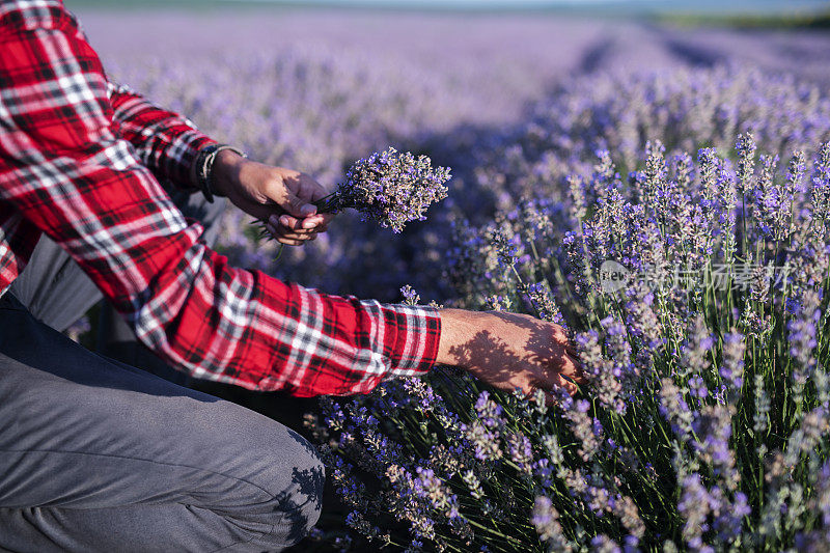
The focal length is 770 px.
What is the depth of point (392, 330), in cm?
81.2
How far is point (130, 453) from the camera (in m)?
0.840
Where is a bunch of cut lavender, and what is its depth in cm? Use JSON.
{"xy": [389, 189], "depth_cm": 88.1}
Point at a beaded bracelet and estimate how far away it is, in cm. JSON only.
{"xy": [209, 167], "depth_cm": 106.8}
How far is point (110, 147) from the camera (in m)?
0.724
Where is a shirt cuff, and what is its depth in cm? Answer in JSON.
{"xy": [411, 338], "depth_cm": 81.5}
